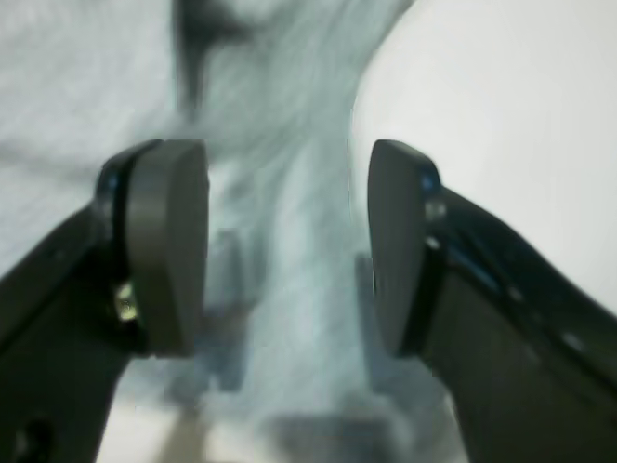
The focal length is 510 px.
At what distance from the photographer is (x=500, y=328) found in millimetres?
68

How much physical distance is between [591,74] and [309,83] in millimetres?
114

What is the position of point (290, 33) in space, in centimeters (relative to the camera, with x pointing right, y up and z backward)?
(-0.7, 7.9, -20.0)

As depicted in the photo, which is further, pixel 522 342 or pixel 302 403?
pixel 302 403

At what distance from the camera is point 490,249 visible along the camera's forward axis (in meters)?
0.076

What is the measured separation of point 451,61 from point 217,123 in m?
0.096

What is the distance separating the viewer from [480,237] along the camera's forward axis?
79 mm

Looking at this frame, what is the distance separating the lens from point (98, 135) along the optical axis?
7.56 inches

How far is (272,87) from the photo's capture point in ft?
0.646

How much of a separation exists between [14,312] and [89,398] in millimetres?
21

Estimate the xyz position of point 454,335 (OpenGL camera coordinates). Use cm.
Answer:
(2.3, -1.6, -8.1)

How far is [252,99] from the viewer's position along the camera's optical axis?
196 millimetres

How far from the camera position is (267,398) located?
0.579 feet

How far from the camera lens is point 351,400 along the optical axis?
177 millimetres

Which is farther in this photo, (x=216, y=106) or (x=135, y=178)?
(x=216, y=106)

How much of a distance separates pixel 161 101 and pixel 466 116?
119mm

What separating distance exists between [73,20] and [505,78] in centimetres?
17.4

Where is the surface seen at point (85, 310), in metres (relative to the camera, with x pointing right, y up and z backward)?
(-0.034, -0.012, -0.078)

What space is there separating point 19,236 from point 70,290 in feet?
0.433

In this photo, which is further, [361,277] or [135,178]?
[361,277]

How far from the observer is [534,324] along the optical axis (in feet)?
0.207
